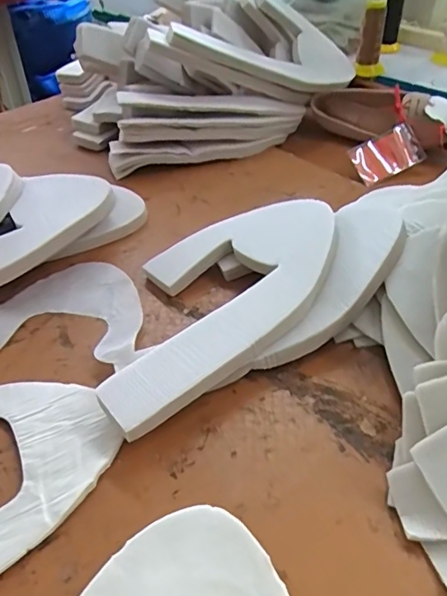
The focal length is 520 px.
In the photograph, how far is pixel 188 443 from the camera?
0.445 m

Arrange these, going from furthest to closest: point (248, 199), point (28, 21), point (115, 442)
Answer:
1. point (28, 21)
2. point (248, 199)
3. point (115, 442)

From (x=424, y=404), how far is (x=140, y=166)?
54.0 centimetres

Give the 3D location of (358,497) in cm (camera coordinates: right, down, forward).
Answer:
(10.5, 15.5, 40.5)

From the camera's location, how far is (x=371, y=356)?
0.510 m

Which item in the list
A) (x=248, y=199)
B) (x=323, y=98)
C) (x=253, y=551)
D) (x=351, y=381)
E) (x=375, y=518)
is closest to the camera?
(x=253, y=551)

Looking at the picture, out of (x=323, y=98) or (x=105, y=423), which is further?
(x=323, y=98)

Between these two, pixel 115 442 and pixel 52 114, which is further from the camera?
pixel 52 114

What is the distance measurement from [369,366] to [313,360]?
5.3 centimetres

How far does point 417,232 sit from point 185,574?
0.391m

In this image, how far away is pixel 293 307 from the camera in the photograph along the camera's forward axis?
1.627ft

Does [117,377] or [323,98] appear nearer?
[117,377]

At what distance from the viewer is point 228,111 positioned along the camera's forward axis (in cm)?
80.4

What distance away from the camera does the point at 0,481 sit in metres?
0.420

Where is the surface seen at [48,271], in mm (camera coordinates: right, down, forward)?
(-208, -31, 618)

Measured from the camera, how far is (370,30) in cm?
85.4

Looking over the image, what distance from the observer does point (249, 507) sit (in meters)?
0.402

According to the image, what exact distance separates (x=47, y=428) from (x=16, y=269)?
0.646 ft

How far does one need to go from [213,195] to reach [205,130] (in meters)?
0.122

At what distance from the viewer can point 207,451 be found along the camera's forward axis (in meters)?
0.440

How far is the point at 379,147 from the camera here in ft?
2.638

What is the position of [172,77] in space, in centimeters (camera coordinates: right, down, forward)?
(-7.9, -34.4, 81.2)
